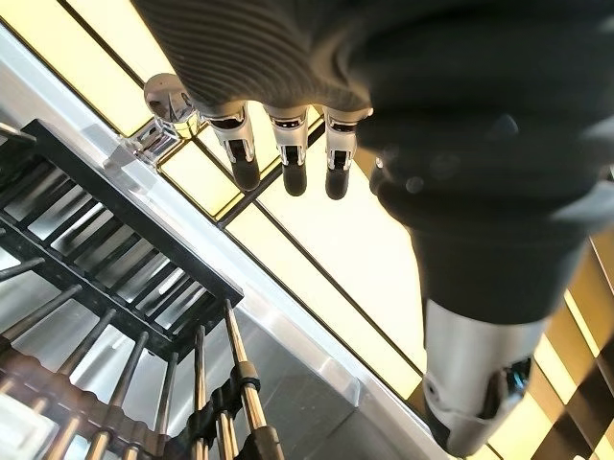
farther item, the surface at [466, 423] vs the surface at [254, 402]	The surface at [254, 402].
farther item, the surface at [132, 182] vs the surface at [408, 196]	The surface at [132, 182].
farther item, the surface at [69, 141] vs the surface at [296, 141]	The surface at [69, 141].
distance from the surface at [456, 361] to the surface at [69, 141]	336 mm.
